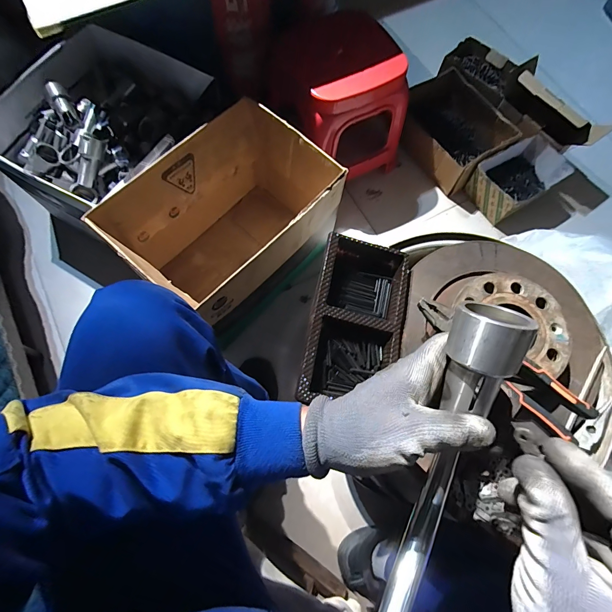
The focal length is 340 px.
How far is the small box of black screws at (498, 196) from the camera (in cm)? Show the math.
Endpoints: (472, 202), (556, 149)
True size ≈ 26.6 cm
Apparent size = √((556 - 472)² + (202 - 149)²) = 99 px
Distance from the camera = focal length × true size / apparent size = 340 × 26.6 / 99 = 91.4 cm
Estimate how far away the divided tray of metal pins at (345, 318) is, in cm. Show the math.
Endpoints: (341, 234), (307, 404)
True size ≈ 23.1 cm
Apparent size = √((341 - 307)² + (404 - 234)²) = 173 px
Distance from the camera = focal length × true size / apparent size = 340 × 23.1 / 173 = 45.4 cm
